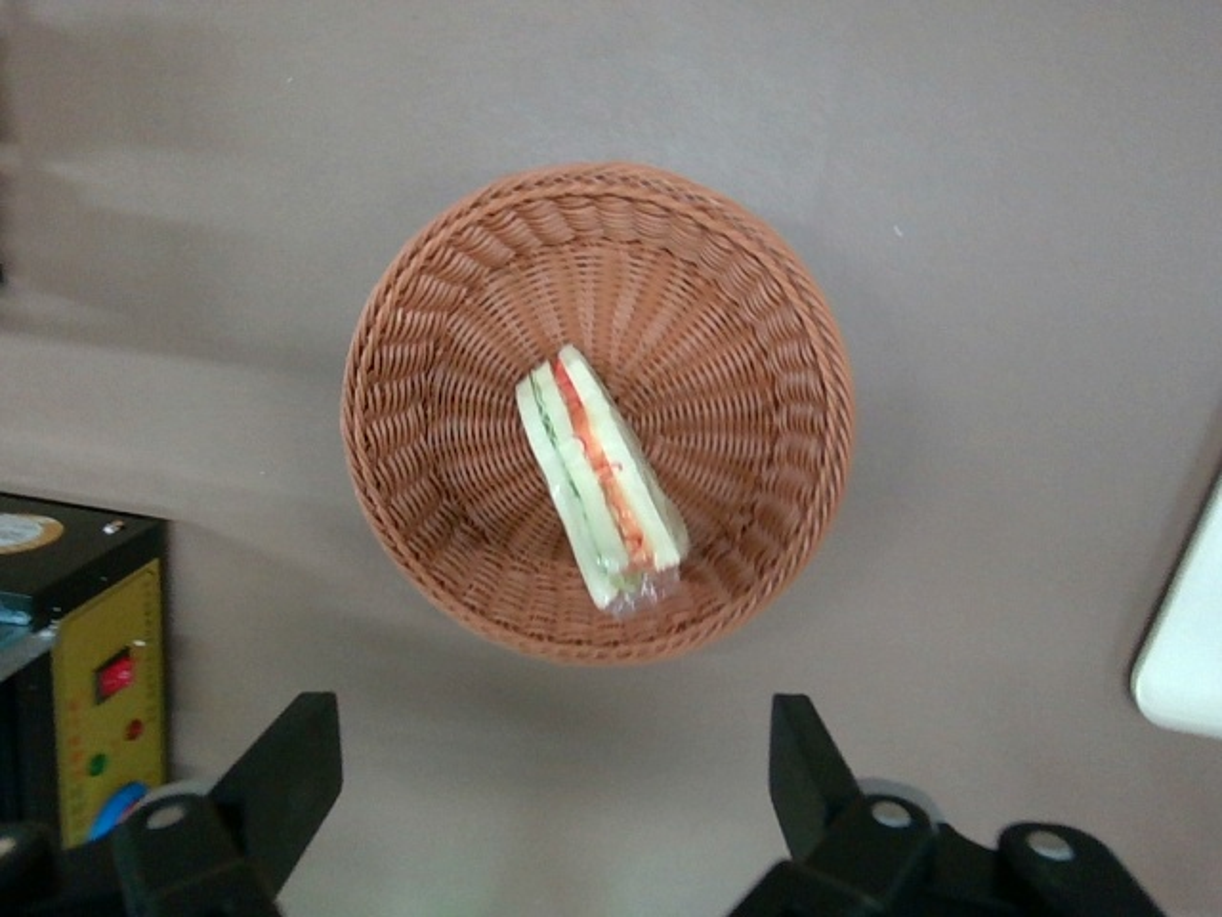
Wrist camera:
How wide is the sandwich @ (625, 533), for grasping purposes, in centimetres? 5.4 centimetres.
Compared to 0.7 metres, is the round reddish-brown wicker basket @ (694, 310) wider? No.
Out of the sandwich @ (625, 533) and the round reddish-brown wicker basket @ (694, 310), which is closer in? The sandwich.
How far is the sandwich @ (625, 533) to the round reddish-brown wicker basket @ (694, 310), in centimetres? 14.9 centimetres.
